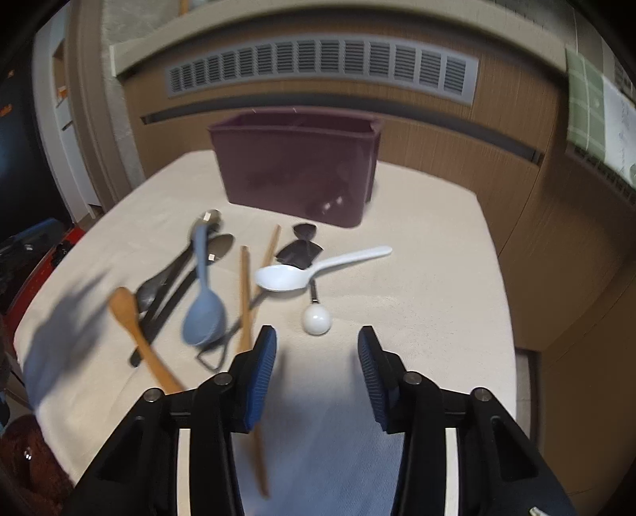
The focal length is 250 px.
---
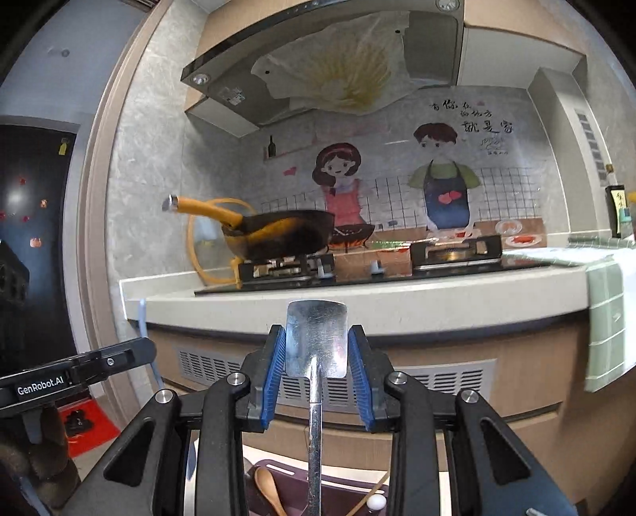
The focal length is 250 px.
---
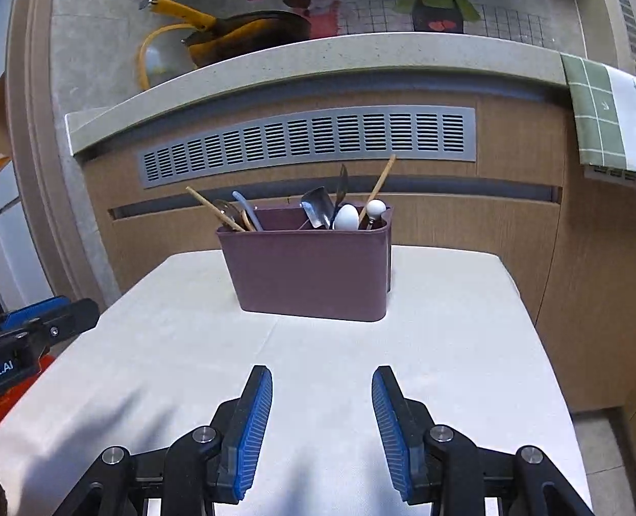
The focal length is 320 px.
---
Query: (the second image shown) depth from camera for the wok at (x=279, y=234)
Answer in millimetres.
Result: 538 mm
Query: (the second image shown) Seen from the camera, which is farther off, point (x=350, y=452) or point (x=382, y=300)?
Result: Point (x=350, y=452)
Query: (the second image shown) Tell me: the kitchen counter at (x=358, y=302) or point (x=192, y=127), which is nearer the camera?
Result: The kitchen counter at (x=358, y=302)
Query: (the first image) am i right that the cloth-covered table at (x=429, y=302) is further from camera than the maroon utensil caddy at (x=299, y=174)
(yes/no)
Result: No
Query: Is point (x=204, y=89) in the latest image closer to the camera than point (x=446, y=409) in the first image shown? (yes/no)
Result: No
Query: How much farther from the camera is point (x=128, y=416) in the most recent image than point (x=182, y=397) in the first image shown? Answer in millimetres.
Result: 155 mm
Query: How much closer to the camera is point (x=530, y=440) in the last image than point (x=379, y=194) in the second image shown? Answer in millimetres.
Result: 661 mm
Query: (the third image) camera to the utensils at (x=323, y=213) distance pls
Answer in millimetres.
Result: 349 mm
